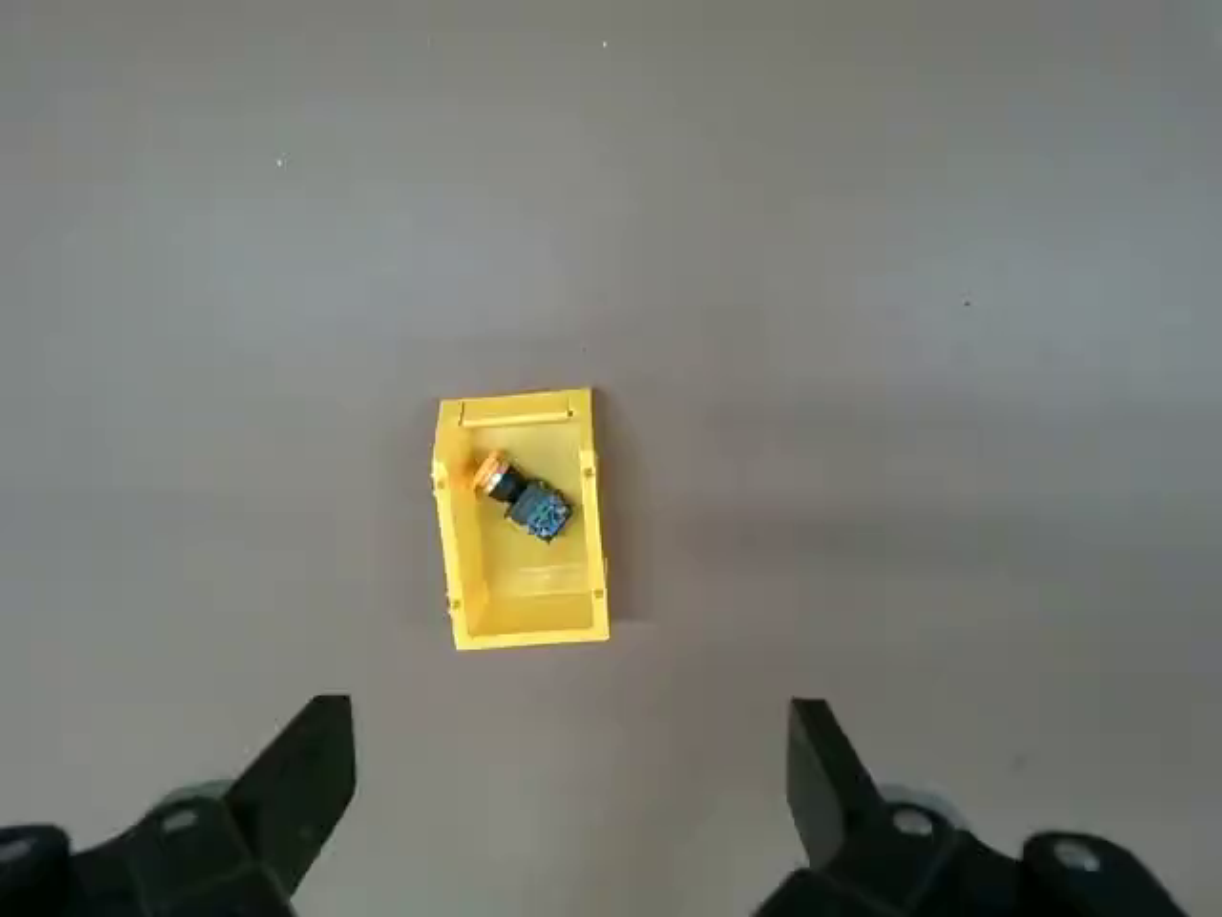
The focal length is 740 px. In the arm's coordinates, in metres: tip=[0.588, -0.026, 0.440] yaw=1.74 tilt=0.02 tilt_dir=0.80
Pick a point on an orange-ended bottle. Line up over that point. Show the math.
Orange-ended bottle: pixel (526, 497)
Where the gripper would land: (606, 452)
Error right in the picture: about -0.061 m
Error up in the picture: about -0.031 m
Picture right, in the arm's axes = (cos(yaw), sin(yaw)) = (cos(1.74), sin(1.74)) = (-0.168, 0.986)
Picture up, in the arm's axes = (-sin(yaw), cos(yaw)) = (-0.986, -0.168)
Move = error right * picture right + error up * picture up = -0.061 * (-0.168, 0.986) + (-0.031) * (-0.986, -0.168) = (0.041, -0.055) m
Goal = tip + move = (0.588, -0.026) + (0.041, -0.055) = (0.629, -0.081) m
Distance to move = sqrt(0.041^2 + (-0.055)^2) = 0.069 m
Lined up before moving (within 0.02 m)? 0.069 >= 0.02, so no
